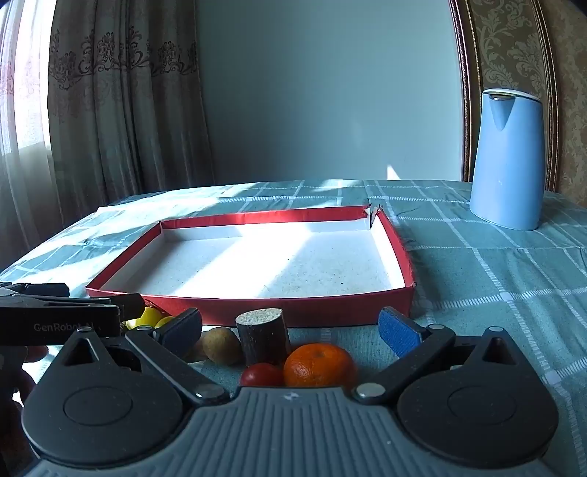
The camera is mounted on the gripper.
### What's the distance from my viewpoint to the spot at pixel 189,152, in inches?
50.5 in

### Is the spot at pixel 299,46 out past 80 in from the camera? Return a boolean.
false

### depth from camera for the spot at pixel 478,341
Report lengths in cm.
7.5 cm

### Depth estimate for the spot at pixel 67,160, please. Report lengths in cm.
74.0 cm

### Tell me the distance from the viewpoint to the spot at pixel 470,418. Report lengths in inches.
1.6 in

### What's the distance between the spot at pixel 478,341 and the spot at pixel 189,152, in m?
1.435 m

